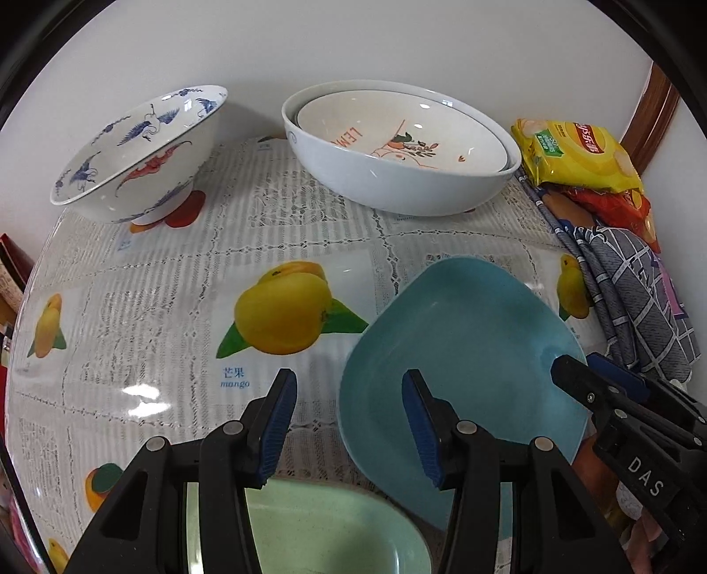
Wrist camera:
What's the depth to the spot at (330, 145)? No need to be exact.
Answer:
13 cm
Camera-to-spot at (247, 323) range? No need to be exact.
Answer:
14 cm
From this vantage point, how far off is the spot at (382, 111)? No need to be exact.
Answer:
23 cm
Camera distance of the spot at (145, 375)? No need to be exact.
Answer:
13 cm
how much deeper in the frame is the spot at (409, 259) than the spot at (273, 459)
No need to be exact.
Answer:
10 cm
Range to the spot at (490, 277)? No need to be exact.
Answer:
15 cm
